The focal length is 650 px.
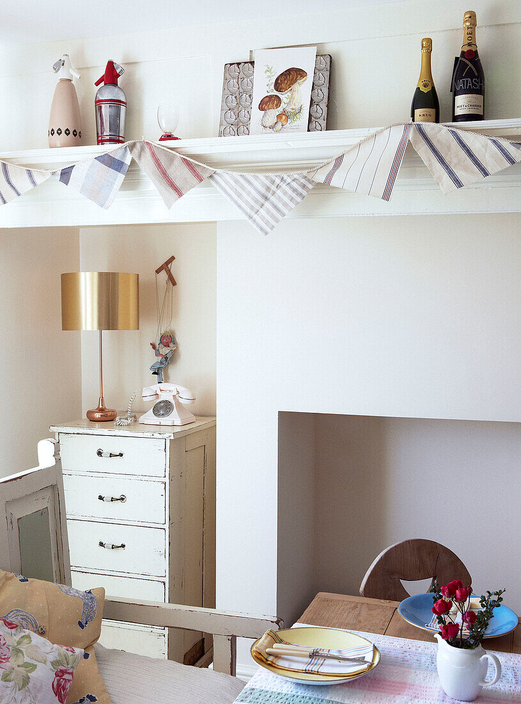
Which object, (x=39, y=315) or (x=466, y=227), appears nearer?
(x=466, y=227)

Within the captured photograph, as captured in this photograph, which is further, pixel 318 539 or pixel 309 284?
pixel 318 539

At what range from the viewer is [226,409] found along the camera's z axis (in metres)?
2.28

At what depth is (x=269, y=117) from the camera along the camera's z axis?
2070 millimetres

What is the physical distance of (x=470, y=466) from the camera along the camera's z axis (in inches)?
102

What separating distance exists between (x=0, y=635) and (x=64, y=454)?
1392mm

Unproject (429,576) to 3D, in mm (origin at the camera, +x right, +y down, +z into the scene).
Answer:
(485, 643, 1847)

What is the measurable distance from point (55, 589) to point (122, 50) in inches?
70.3

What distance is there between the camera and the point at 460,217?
6.60 ft

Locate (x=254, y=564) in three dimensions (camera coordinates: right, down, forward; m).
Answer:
(-0.02, 0.75, 2.27)

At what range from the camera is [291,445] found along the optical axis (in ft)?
7.87

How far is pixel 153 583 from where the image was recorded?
98.5 inches

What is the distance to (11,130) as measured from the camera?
2.40 meters

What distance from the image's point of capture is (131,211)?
2.20 metres

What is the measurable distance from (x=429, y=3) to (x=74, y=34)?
1.22 m

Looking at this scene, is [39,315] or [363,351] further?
[39,315]

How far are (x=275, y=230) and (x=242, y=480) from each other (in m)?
0.88

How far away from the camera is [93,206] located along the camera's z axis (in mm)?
2229

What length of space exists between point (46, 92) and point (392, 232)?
1.36 m

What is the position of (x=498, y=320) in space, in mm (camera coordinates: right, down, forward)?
(736, -98, 1998)

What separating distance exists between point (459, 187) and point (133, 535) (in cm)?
174
